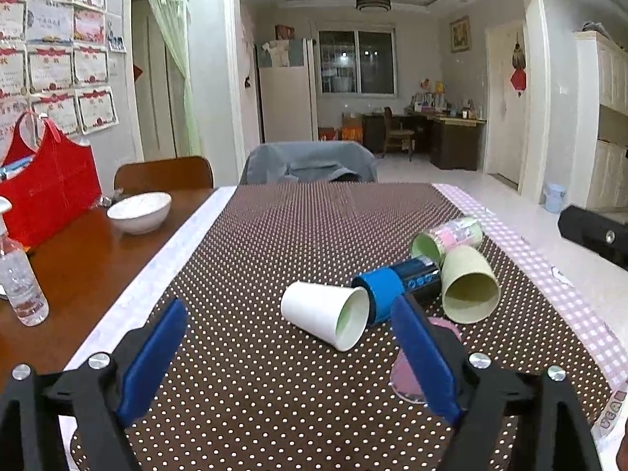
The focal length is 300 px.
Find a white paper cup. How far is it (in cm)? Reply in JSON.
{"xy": [334, 313], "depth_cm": 29.2}
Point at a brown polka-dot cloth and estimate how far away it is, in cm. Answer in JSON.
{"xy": [266, 426], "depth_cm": 22.9}
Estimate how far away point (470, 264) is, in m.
0.322
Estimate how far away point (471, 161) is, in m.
3.607
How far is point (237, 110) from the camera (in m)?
2.370
